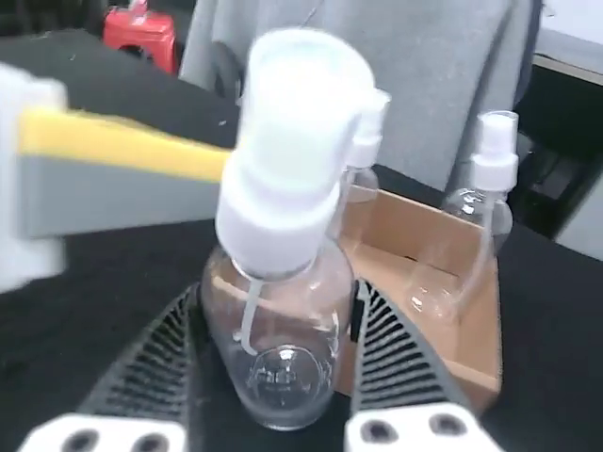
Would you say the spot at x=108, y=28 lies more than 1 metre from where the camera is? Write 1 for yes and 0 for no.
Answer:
1
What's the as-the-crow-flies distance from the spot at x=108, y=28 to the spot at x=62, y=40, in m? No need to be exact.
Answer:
Approximately 0.79 metres.
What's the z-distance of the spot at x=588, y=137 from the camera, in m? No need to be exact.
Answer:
Approximately 1.09 metres.
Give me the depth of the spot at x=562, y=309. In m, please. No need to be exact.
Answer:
Approximately 0.33 metres.
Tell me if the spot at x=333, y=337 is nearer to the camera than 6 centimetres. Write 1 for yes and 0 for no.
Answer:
0
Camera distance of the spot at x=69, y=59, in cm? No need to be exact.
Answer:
Approximately 55 centimetres.
